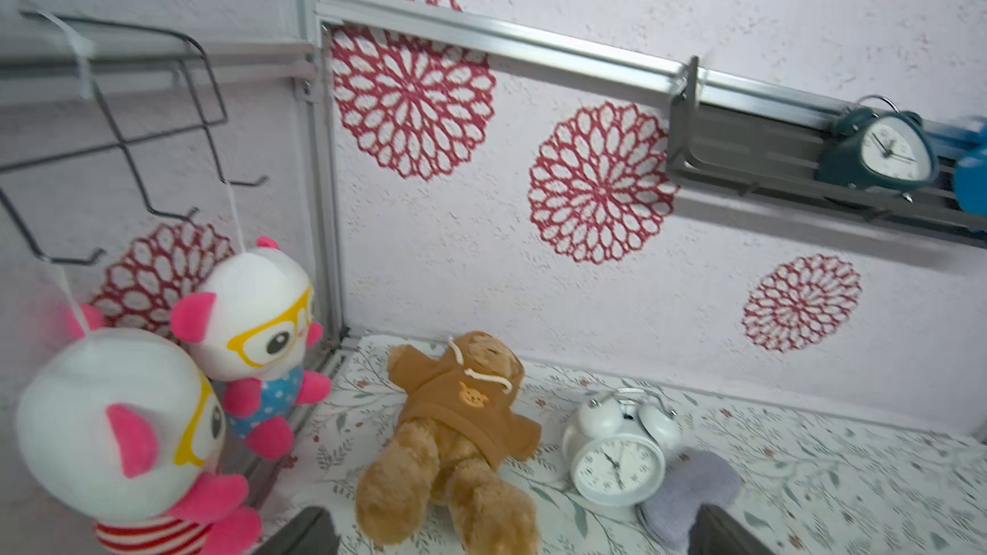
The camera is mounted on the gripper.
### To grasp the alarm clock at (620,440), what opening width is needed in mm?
~119mm

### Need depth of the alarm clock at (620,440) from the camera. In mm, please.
~400mm

